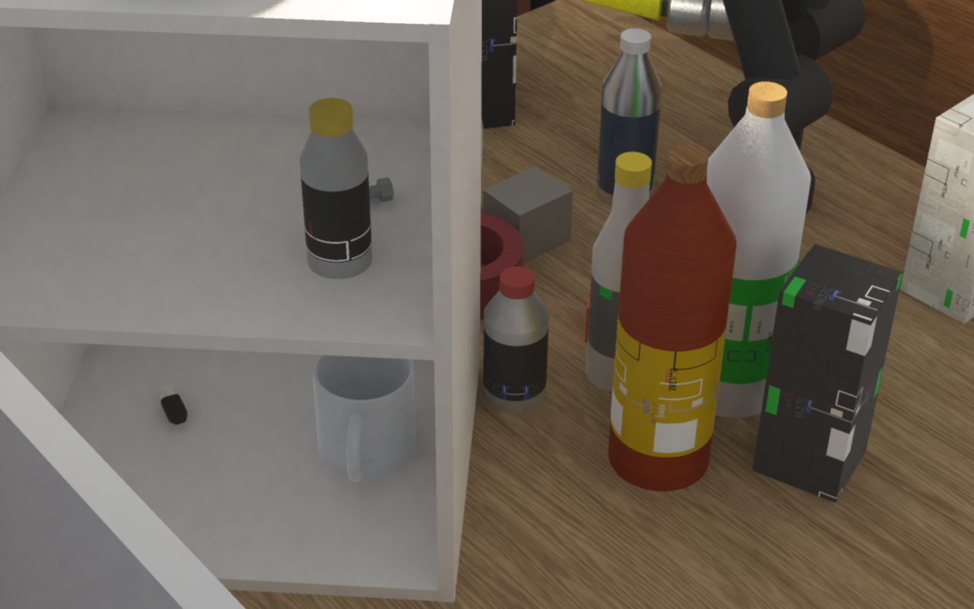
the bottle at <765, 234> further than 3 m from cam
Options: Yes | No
No

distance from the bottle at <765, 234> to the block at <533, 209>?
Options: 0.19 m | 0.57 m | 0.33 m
0.33 m

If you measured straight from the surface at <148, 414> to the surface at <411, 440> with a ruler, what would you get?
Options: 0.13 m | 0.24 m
0.24 m

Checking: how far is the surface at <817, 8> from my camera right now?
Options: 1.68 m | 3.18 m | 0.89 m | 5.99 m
1.68 m

